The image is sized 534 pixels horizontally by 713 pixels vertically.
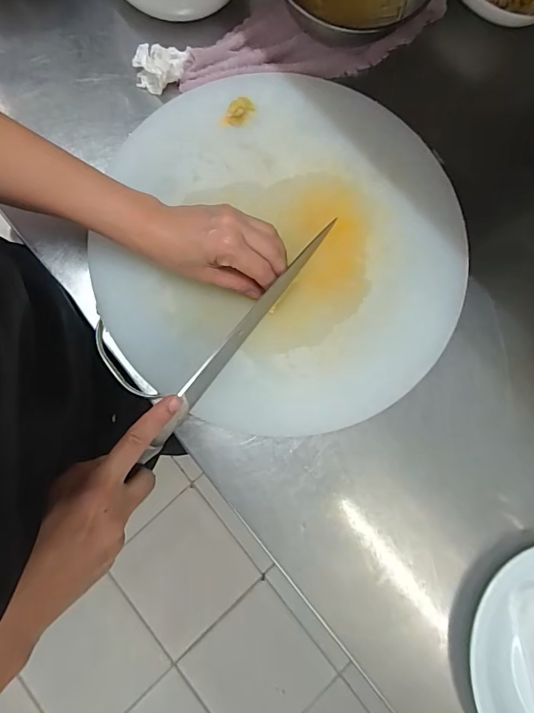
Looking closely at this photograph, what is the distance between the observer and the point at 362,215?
40.9 cm

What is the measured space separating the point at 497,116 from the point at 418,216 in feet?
0.909

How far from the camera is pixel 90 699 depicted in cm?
118.9

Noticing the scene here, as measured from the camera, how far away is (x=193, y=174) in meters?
0.390

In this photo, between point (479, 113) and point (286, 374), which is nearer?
point (286, 374)

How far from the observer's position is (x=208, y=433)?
40.1 cm

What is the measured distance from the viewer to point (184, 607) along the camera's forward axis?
124.4cm

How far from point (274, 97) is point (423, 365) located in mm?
315

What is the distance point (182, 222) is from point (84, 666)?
133.6 cm

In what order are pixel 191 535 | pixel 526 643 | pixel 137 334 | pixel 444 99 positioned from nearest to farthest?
pixel 137 334
pixel 526 643
pixel 444 99
pixel 191 535

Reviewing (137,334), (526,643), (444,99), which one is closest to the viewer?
(137,334)

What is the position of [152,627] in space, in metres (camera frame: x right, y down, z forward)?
(-0.313, 0.692, 1.253)

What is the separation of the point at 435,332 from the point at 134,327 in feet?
0.932

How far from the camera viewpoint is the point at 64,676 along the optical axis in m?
1.228

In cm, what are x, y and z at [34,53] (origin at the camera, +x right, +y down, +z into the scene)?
(-26.3, -34.3, 39.3)

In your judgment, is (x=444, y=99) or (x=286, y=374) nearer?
(x=286, y=374)

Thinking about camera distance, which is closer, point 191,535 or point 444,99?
point 444,99

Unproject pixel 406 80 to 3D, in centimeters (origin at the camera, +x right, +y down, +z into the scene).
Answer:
(19.2, -38.0, 51.5)

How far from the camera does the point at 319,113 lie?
16.13 inches

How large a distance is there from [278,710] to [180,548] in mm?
445

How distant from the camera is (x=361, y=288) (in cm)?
40.4

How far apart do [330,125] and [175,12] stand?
21.8cm

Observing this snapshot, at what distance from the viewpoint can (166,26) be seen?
0.414 metres
